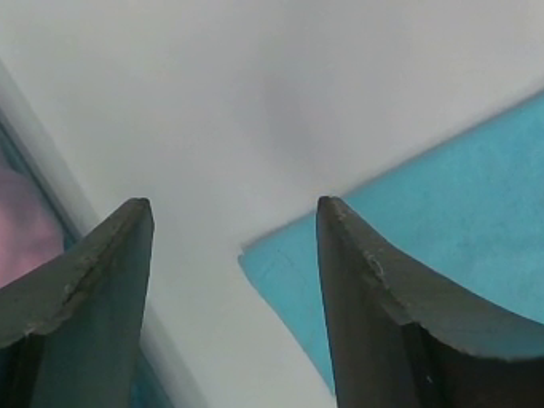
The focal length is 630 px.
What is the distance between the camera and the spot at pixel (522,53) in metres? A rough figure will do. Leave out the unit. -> 0.19
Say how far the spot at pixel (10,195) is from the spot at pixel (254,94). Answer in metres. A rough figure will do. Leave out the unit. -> 0.14
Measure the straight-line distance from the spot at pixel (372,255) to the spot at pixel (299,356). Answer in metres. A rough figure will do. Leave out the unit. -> 0.18
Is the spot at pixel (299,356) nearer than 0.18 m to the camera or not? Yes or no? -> No
